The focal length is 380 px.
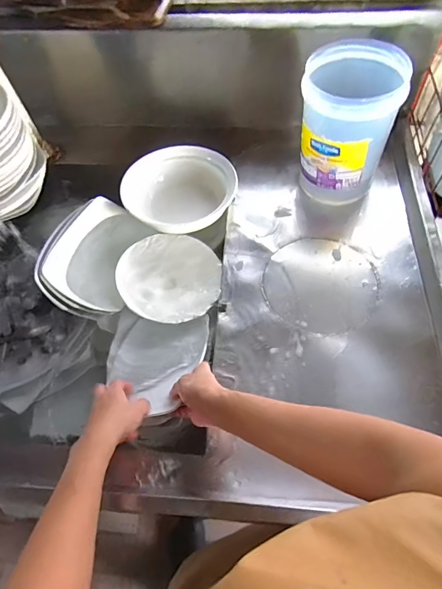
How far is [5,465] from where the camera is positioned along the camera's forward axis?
0.525 meters

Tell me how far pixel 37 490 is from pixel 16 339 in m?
0.272

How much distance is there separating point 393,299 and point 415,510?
0.449 meters

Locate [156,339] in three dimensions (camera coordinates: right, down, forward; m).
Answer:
(-0.112, 0.077, 0.660)

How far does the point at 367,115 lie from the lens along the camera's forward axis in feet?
2.084

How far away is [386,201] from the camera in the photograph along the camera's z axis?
749mm

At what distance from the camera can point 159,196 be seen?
2.625 feet

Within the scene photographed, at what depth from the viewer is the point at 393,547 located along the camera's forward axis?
214mm

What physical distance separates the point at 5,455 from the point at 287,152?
0.751 metres

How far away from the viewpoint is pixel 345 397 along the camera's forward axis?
56.4cm

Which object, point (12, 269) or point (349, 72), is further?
point (12, 269)

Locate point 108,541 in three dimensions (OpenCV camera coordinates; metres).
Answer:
(-0.337, 0.743, 1.146)

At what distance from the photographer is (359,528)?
23.4cm

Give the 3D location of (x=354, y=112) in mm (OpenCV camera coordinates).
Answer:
(224, -305, 638)

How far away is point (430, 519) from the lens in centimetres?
22.6

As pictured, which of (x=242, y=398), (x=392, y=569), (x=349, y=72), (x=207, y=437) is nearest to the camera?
(x=392, y=569)

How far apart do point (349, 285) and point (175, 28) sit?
575 millimetres

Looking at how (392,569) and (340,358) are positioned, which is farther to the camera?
(340,358)

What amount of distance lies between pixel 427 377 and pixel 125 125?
843 mm

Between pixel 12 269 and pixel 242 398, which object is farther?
pixel 12 269

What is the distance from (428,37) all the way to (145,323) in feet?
2.358

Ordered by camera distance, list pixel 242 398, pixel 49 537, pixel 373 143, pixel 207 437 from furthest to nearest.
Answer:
pixel 373 143 > pixel 207 437 > pixel 242 398 > pixel 49 537

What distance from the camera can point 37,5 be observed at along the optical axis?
2.304 feet
